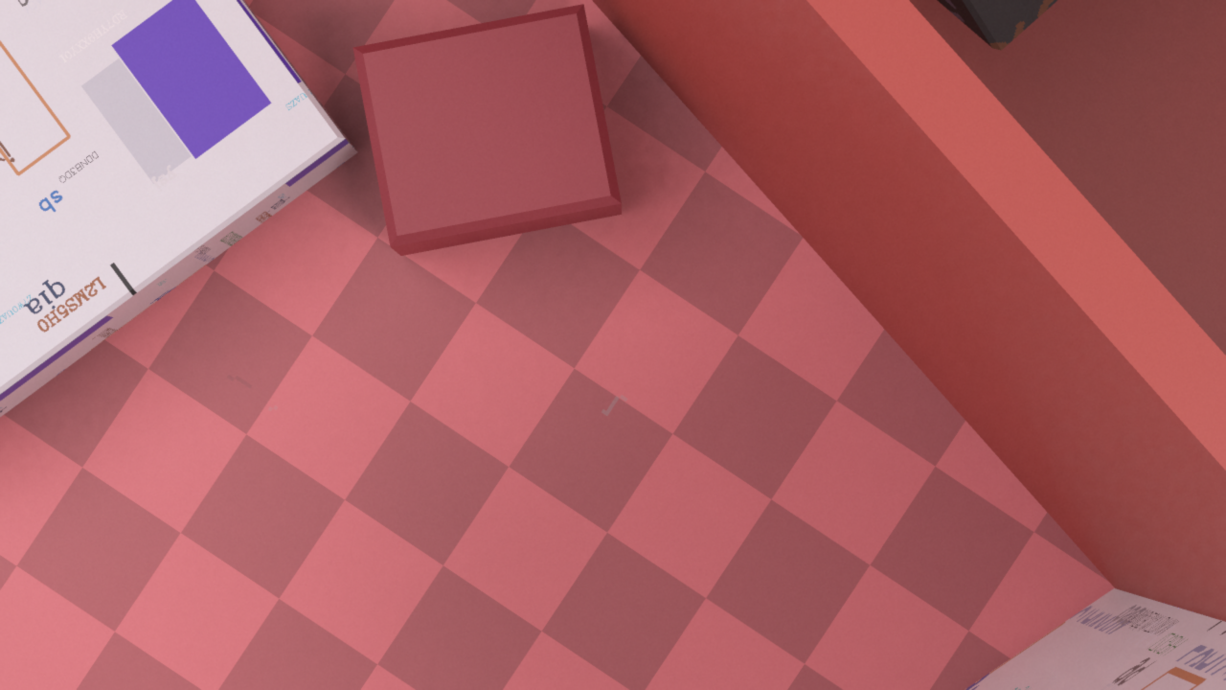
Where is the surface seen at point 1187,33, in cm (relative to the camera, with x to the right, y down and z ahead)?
(9.3, -5.0, 58.8)

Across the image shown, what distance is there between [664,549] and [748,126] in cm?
9.1

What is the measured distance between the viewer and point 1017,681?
0.555 m

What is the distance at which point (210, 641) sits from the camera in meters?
0.588

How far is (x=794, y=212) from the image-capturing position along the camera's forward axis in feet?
1.863

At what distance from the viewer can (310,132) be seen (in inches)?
22.12

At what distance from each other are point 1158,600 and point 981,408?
0.039m

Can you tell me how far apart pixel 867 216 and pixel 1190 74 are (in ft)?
0.415

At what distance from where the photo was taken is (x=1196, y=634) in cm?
48.4

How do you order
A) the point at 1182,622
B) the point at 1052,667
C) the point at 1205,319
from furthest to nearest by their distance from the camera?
the point at 1205,319 > the point at 1052,667 > the point at 1182,622

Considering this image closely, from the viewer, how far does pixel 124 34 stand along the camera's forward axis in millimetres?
562

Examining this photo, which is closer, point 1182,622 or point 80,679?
point 1182,622

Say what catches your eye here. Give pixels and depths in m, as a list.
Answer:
- block (488,130): 0.560 m

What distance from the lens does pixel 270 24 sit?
1.939ft

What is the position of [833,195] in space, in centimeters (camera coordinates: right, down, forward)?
(3.0, -2.0, 49.7)

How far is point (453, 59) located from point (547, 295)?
4.8 cm

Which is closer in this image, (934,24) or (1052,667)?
(1052,667)

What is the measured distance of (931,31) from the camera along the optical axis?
1.214 feet
